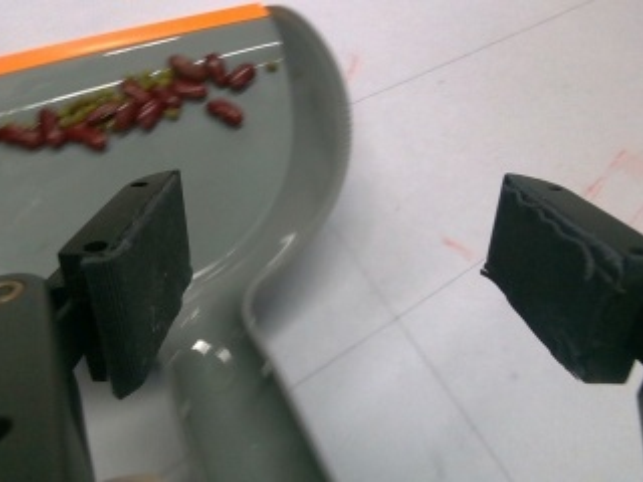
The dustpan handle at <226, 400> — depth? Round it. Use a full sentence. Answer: From the lens, the dustpan handle at <226, 400> is about 5 inches away.
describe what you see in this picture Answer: a grey dustpan with an orange edge holds some dark red beans and small green bits on a white surface with thin lines, with two black gripper fingers in front.
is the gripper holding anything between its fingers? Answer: no, the fingers are open and not gripping anything.
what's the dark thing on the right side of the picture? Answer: it's one of the black gripper fingers.
